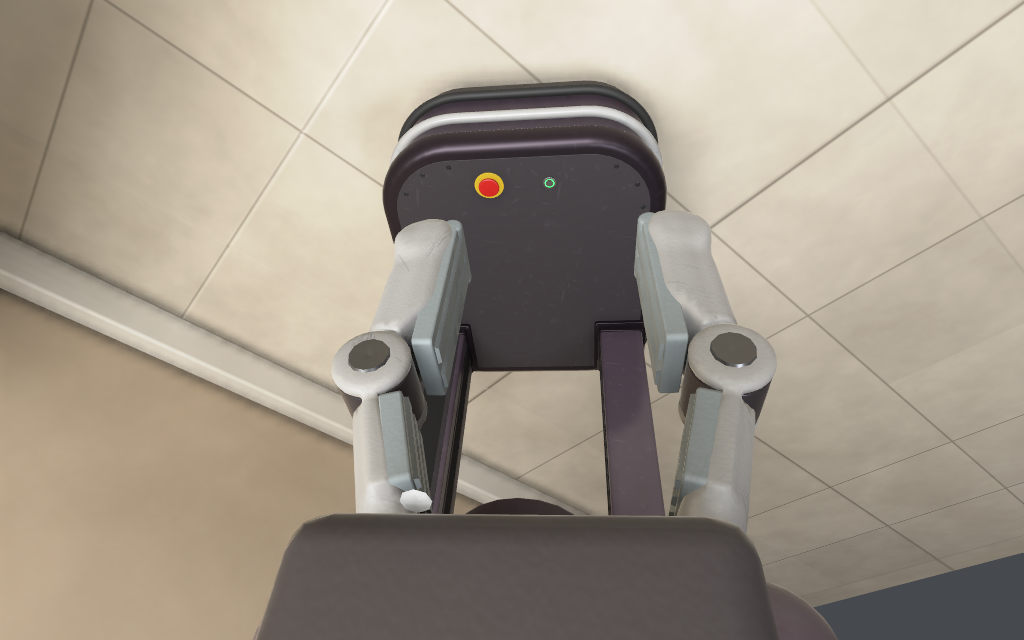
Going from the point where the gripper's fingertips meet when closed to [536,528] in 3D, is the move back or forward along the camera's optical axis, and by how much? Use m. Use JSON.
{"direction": "back", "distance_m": 0.080}

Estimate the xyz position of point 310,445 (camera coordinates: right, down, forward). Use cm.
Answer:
(-59.2, 36.8, 178.3)

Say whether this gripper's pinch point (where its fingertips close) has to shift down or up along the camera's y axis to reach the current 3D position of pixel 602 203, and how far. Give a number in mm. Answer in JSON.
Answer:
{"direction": "up", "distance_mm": 184}

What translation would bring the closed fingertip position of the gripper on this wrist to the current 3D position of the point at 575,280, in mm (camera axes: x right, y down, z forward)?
(110, -65, 1005)

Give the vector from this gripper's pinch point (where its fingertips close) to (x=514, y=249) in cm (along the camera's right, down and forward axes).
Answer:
(-0.3, -11.7, 96.1)

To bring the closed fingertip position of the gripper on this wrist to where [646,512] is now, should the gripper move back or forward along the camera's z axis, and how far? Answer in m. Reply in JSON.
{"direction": "forward", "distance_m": 0.802}

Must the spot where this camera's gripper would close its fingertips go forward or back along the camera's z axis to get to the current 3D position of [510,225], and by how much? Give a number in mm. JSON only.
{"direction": "forward", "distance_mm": 924}

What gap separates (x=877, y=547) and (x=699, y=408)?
285.3cm

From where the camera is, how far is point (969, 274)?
140.6 centimetres

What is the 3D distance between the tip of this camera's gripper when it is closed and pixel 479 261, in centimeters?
99.2

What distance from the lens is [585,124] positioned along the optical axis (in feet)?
3.189

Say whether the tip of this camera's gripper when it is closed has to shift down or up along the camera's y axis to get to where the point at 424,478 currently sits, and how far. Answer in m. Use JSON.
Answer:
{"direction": "down", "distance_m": 0.032}

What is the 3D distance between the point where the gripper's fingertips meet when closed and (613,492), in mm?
888

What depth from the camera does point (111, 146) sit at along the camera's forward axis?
4.222 ft

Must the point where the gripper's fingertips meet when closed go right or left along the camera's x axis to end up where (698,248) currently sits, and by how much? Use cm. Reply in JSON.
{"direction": "right", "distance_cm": 2.6}

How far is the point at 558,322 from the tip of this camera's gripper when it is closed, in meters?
1.090

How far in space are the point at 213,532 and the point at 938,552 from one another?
2614 millimetres

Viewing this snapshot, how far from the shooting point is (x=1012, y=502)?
210.6 cm

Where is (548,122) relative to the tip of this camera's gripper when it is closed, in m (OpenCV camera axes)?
(0.052, -0.312, 0.868)

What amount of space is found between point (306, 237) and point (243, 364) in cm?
49.3
